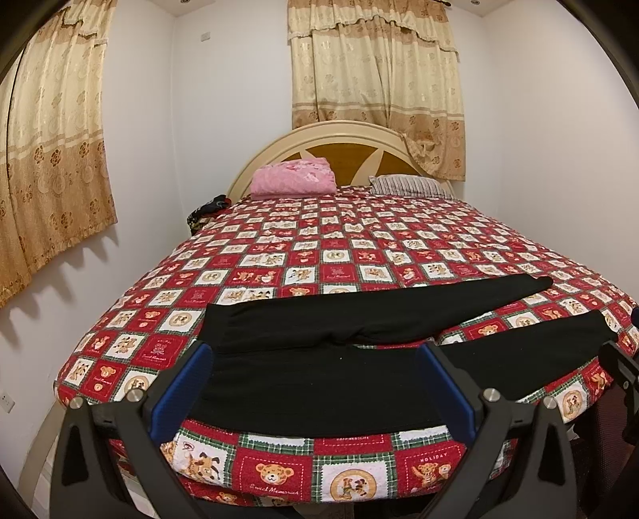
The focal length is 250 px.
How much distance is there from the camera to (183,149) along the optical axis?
5.928 ft

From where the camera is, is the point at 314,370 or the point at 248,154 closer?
the point at 314,370

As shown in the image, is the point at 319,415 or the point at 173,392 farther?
the point at 319,415

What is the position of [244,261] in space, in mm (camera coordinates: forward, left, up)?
(711, 202, 33)

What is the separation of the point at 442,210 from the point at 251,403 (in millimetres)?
1333

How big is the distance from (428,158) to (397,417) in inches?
79.56

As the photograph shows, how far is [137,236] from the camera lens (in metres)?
1.426

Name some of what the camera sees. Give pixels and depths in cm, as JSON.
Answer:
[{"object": "cream arched headboard", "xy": [344, 134], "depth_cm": 169.1}]

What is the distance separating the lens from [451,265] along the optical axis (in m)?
0.609

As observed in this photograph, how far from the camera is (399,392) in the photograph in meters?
0.290

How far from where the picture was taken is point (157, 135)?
150.1cm

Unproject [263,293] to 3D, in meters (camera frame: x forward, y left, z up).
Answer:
(0.555, 0.112, -0.047)

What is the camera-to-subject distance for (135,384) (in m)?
0.303

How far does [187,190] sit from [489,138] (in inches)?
112.57

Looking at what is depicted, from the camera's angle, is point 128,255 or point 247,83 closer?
point 128,255

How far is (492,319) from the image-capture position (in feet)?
1.210

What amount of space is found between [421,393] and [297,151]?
6.207ft

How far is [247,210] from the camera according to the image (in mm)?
1340
